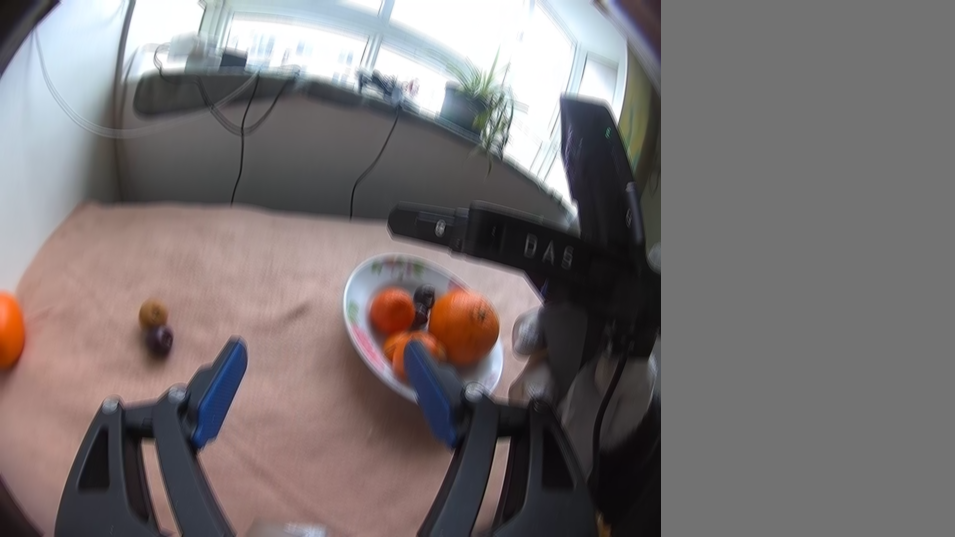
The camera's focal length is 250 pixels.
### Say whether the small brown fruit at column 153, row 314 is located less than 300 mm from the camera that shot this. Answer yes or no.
Yes

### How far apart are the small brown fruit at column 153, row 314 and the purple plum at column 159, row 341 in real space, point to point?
Looks like 25 mm.

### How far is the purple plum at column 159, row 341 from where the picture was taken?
158 mm or so.

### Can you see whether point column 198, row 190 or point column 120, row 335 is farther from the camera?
Point column 198, row 190 is farther.

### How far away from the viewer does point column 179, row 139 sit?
Point column 179, row 139 sits about 350 mm away.

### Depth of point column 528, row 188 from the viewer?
The camera is 575 mm from point column 528, row 188.

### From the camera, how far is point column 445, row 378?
Maybe 82 mm.

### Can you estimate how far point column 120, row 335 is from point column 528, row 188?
It comes to 966 mm.

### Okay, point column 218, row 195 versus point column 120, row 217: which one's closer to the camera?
Should be point column 120, row 217.

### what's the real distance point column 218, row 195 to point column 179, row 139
Straight line: 137 mm.

